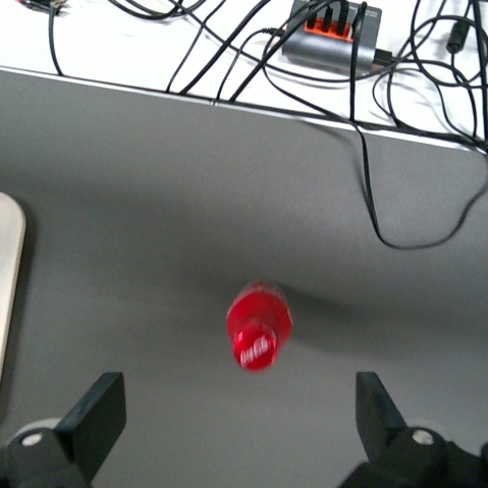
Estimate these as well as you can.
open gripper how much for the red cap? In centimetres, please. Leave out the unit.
2.6
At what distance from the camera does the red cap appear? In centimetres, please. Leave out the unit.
23.2
